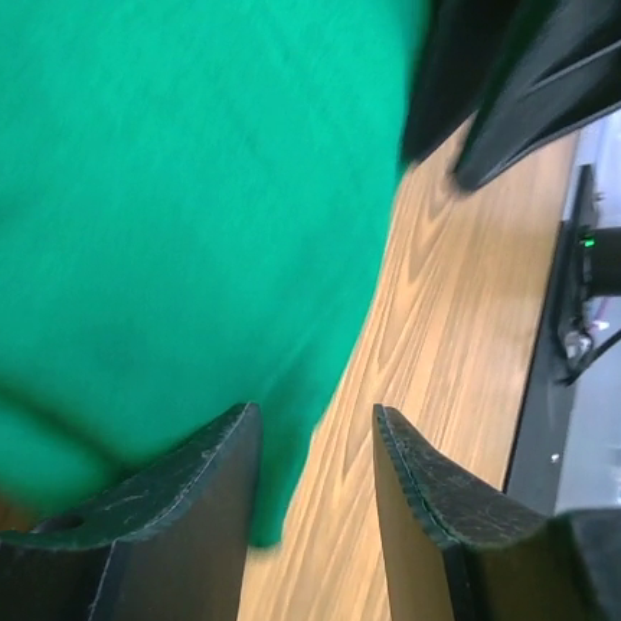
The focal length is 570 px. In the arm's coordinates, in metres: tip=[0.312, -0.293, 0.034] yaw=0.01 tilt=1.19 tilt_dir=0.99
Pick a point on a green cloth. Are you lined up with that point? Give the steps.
Green cloth: at (133, 195)
Where the gripper would land if it went straight down: (271, 411)
Error right in the picture: about -0.048 m
Error up in the picture: about 0.049 m
Picture right, in the arm's axes = (cos(yaw), sin(yaw)) = (cos(0.01), sin(0.01)) = (1.000, 0.010)
Picture up, in the arm's axes = (-sin(yaw), cos(yaw)) = (-0.010, 1.000)
Move = error right * picture right + error up * picture up = -0.048 * (1.000, 0.010) + 0.049 * (-0.010, 1.000) = (-0.048, 0.049) m
New position = tip + move = (0.312, -0.293) + (-0.048, 0.049) = (0.264, -0.244) m
Length of the move = sqrt((-0.048)^2 + 0.049^2) = 0.069 m
Lined up (within 0.02 m)? 0.069 >= 0.02, so no
